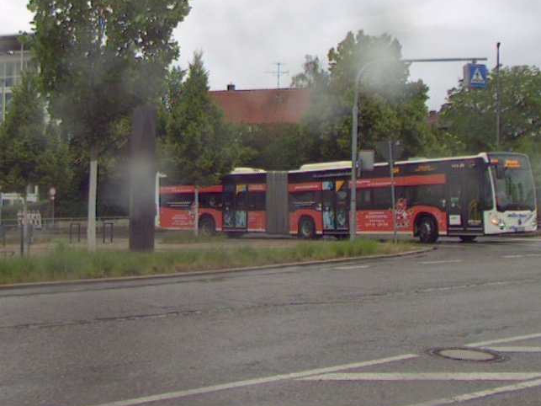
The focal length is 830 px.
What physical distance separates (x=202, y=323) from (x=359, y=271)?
259 inches

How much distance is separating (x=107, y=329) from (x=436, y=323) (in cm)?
362

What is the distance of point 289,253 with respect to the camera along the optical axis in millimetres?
18293

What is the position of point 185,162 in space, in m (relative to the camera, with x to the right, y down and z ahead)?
(-3.49, -1.56, 33.71)

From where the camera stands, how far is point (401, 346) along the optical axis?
7.87 m

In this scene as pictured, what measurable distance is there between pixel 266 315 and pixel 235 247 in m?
7.48

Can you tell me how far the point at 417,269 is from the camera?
50.8 ft

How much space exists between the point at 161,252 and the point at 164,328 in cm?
830

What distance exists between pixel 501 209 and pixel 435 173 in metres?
2.44

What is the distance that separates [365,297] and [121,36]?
7.31 meters

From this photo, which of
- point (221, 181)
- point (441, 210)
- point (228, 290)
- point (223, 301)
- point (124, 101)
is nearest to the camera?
point (223, 301)

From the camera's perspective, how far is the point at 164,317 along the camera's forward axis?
9358mm

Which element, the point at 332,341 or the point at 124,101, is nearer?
the point at 332,341

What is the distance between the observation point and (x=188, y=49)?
34971 millimetres

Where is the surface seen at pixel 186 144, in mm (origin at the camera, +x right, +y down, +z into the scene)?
(-3500, -2308, 34104)

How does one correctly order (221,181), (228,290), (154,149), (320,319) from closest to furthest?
(320,319)
(228,290)
(154,149)
(221,181)

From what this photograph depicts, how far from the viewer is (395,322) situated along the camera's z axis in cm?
964

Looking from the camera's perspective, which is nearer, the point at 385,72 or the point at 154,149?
the point at 154,149

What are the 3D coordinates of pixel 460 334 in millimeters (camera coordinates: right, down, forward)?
(1845, 1261, 8831)

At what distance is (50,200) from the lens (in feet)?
187

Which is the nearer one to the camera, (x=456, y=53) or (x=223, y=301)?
(x=223, y=301)

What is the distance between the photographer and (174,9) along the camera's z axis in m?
16.1

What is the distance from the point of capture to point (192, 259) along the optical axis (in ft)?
51.5
